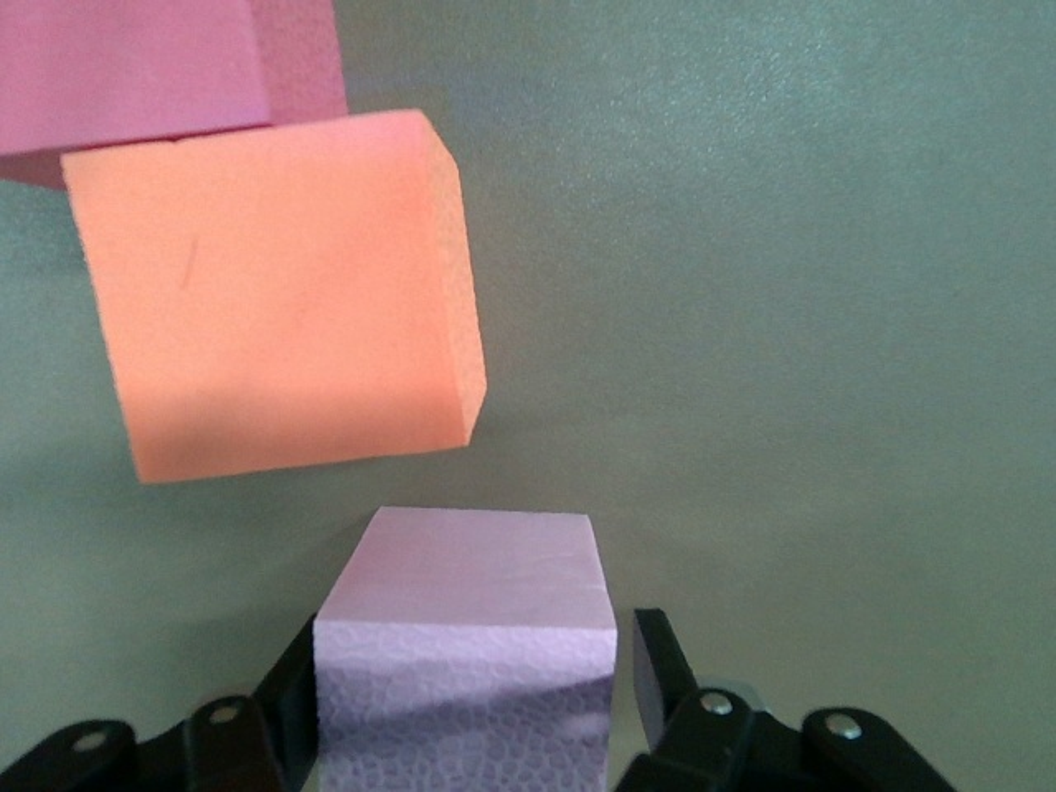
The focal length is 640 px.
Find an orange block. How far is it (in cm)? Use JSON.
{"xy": [281, 299], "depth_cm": 11.2}
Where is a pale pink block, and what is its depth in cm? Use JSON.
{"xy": [471, 659], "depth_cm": 12.4}
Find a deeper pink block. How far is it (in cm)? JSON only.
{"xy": [149, 68], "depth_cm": 10.4}
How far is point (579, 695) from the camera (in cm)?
12.6
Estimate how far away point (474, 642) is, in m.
0.123
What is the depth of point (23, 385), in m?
0.174
